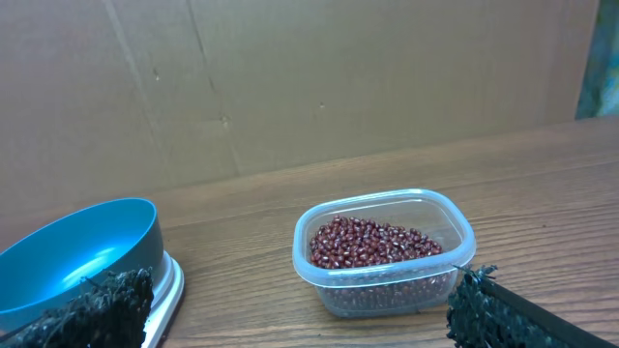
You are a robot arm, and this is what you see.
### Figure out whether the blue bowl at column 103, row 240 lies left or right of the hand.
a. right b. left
b

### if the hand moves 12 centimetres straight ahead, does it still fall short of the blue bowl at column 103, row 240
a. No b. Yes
b

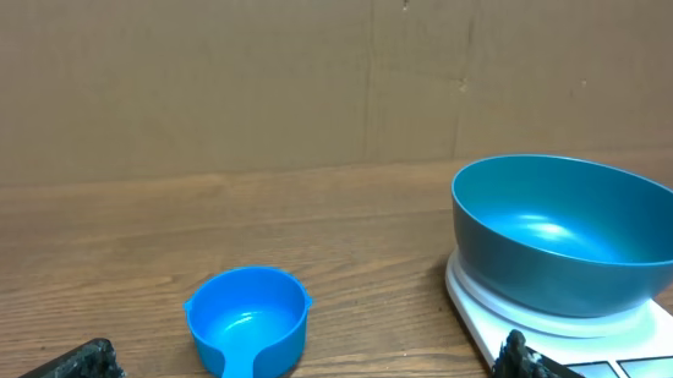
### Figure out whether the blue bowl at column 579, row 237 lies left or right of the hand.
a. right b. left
a

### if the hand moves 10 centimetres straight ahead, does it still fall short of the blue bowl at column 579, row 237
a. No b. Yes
b

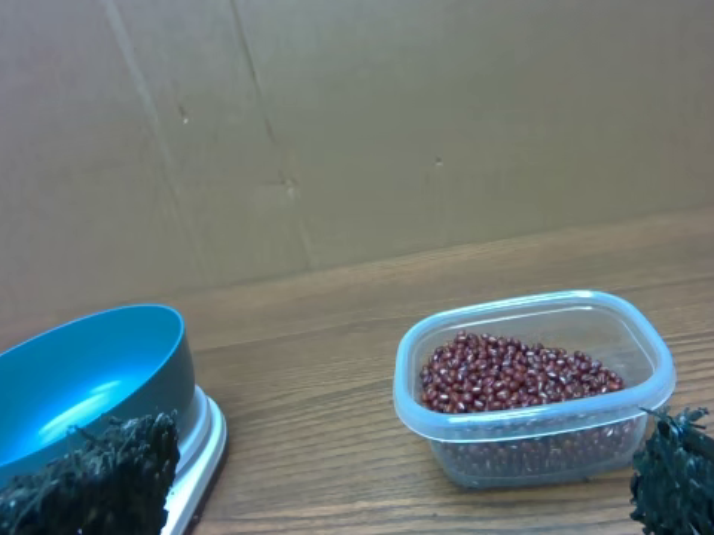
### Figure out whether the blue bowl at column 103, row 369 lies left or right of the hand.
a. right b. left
b

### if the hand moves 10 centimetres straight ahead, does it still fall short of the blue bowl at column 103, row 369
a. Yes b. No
a

